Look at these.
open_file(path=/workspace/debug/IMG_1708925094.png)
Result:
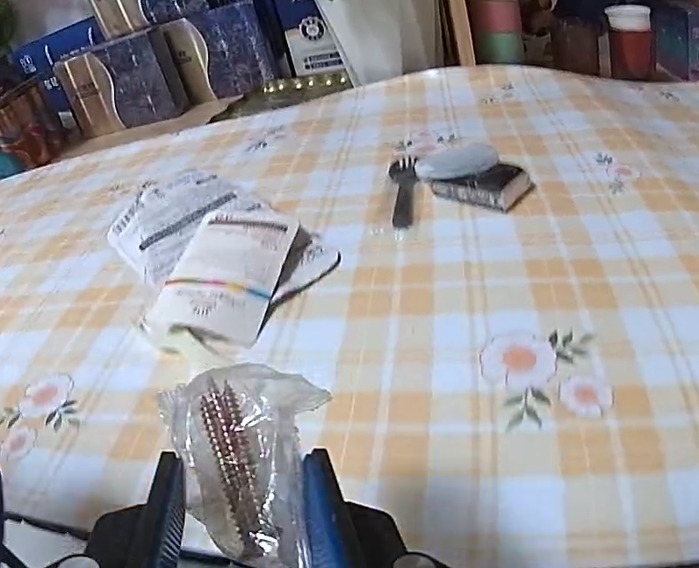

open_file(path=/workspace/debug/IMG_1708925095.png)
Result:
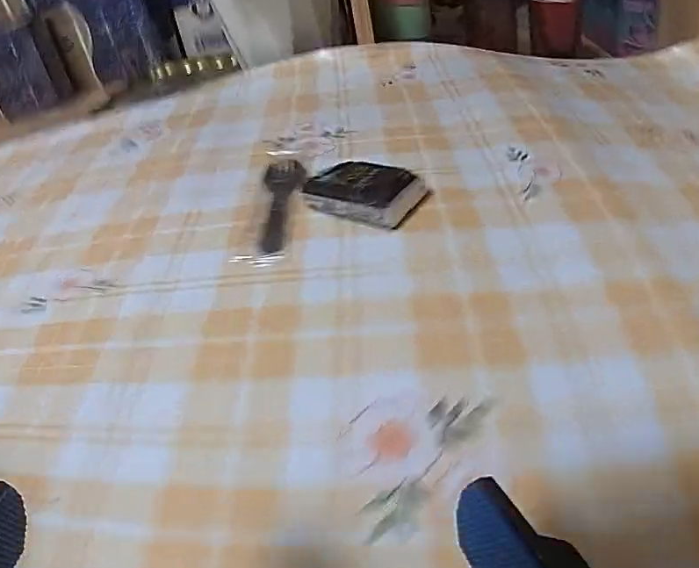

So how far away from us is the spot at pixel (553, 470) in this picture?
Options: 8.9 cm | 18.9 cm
18.9 cm
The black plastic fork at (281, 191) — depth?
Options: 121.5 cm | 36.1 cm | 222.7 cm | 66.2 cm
36.1 cm
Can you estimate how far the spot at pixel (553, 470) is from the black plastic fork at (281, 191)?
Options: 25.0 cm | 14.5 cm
25.0 cm
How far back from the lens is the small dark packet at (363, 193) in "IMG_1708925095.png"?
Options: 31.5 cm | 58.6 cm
31.5 cm
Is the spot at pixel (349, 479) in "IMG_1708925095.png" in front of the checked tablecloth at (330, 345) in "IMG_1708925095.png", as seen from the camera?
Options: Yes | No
Yes
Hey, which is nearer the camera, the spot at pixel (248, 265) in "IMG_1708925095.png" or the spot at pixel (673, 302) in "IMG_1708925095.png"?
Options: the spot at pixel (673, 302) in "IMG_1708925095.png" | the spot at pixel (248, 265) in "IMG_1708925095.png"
the spot at pixel (673, 302) in "IMG_1708925095.png"
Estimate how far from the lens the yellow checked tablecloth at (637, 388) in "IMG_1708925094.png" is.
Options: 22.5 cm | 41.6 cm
22.5 cm
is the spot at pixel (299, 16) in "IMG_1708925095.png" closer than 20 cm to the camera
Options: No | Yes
No
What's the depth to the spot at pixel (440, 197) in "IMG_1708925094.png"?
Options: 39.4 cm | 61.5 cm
39.4 cm
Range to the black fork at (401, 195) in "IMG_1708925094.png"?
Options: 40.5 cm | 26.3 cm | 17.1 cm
40.5 cm
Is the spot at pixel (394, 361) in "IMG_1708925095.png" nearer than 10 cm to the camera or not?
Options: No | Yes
No
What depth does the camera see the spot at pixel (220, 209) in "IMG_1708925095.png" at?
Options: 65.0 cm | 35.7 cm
35.7 cm
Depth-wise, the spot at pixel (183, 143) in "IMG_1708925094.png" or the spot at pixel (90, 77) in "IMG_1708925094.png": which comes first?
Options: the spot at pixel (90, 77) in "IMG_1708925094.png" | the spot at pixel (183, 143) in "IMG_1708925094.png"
the spot at pixel (183, 143) in "IMG_1708925094.png"
